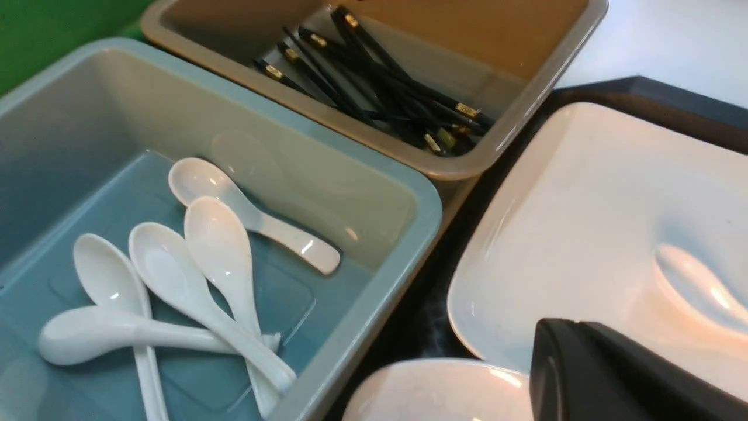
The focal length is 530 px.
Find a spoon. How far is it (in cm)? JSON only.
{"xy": [198, 180], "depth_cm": 38.7}
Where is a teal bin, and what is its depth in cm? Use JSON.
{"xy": [123, 110], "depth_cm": 40.4}
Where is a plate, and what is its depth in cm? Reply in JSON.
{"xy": [619, 187], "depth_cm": 38.4}
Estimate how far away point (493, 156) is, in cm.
30.7
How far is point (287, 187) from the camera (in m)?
0.372
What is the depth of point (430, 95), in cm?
44.3
